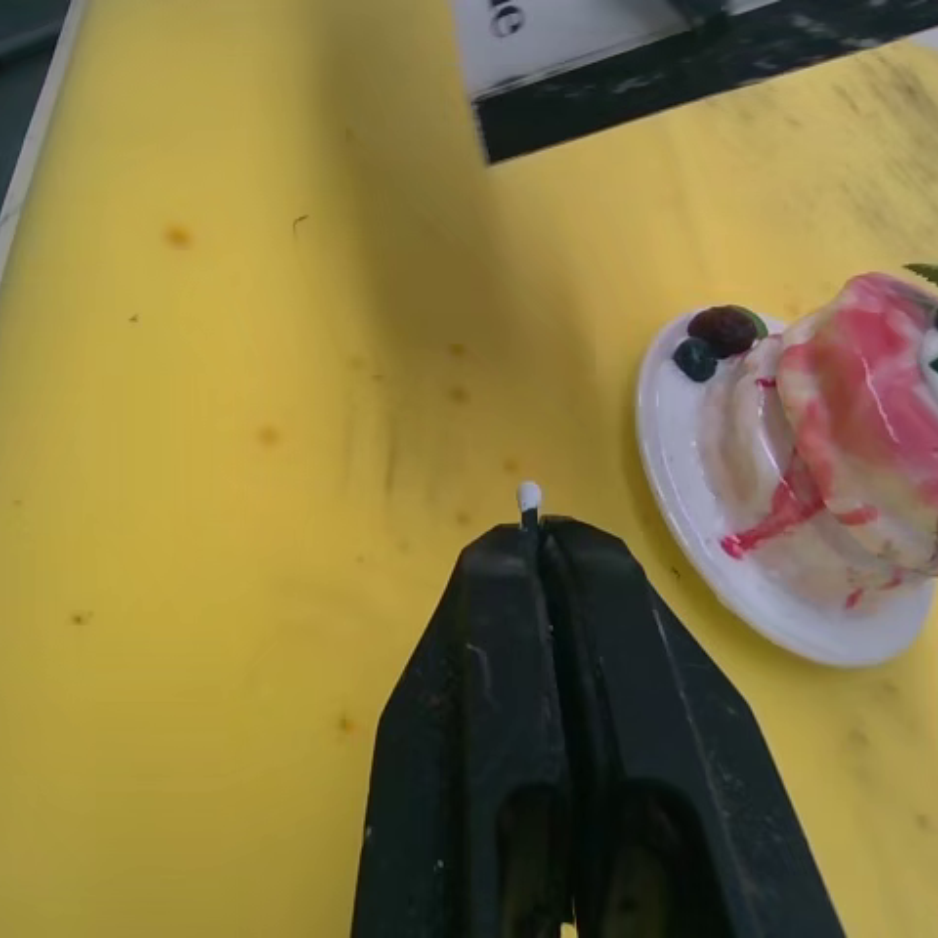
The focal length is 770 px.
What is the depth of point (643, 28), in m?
0.126
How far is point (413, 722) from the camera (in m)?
0.066
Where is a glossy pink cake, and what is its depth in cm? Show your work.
Location: (833, 450)
Edges: (772, 337), (931, 577)
Apparent size = √((931 − 772)² + (577 − 337)²) = 288 px
Actual size ≈ 7.6 cm
Depth = focal length × actual size / apparent size = 770 × 7.6 / 288 = 20.3 cm
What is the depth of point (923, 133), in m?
0.447
